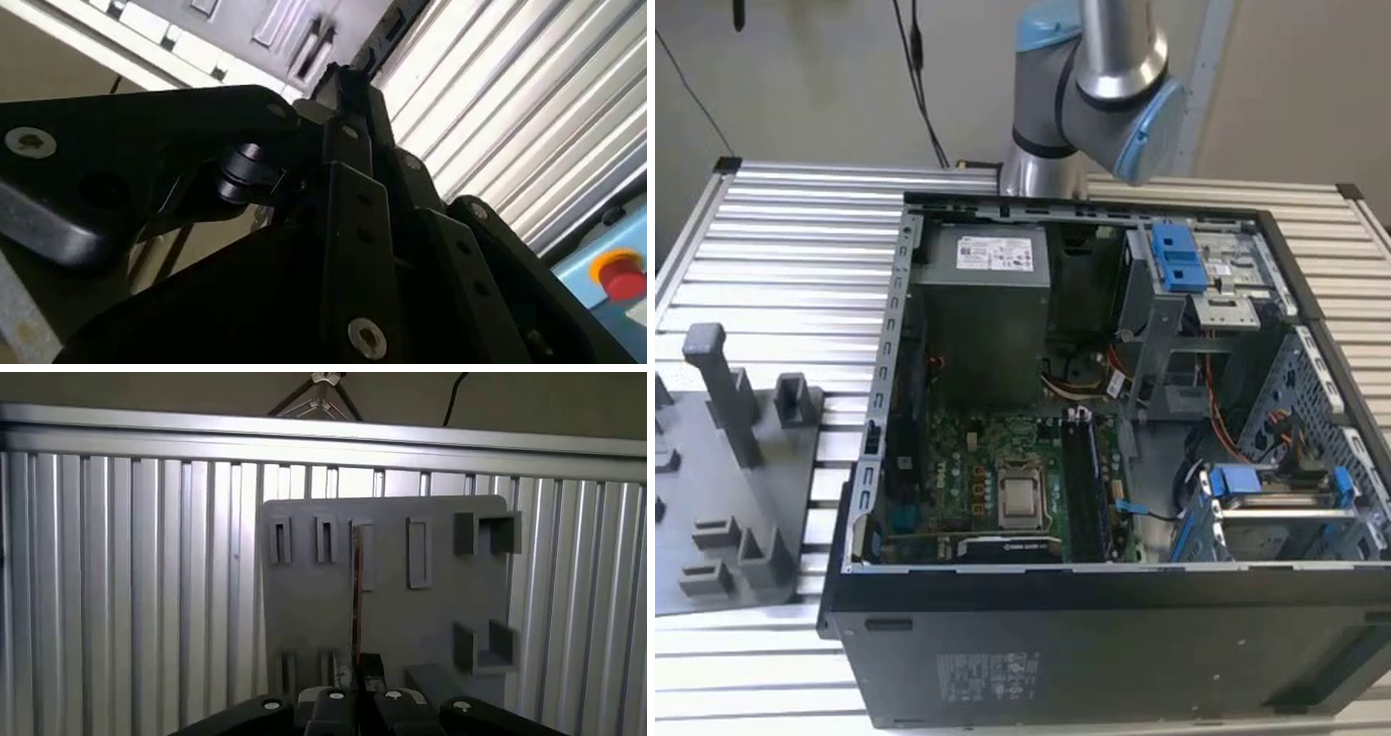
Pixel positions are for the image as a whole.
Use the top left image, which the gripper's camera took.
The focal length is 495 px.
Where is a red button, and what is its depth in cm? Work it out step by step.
Location: (620, 274)
Endpoints: (614, 260), (633, 300)
Apparent size = √((633 − 614)² + (300 − 260)²) = 44 px
Actual size ≈ 3.0 cm
Depth = focal length × actual size ÷ apparent size = 495 × 3.0 ÷ 44 = 33.8 cm
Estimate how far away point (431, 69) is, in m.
0.338
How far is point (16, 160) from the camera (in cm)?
6.8
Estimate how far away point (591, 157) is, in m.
0.363
